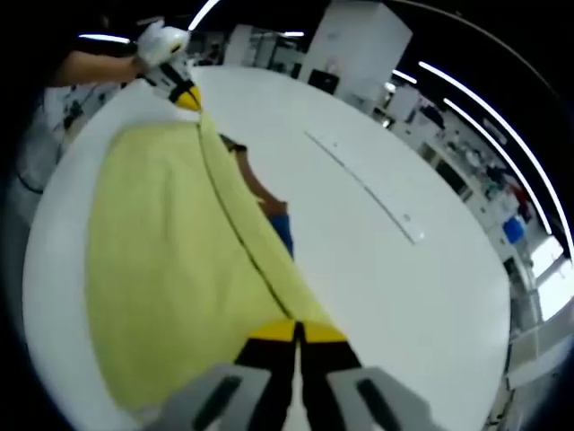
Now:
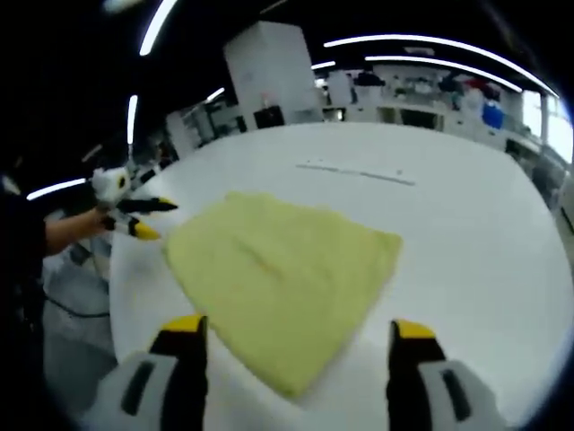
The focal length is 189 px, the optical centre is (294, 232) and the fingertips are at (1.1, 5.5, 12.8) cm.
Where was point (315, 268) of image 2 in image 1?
[214, 278]
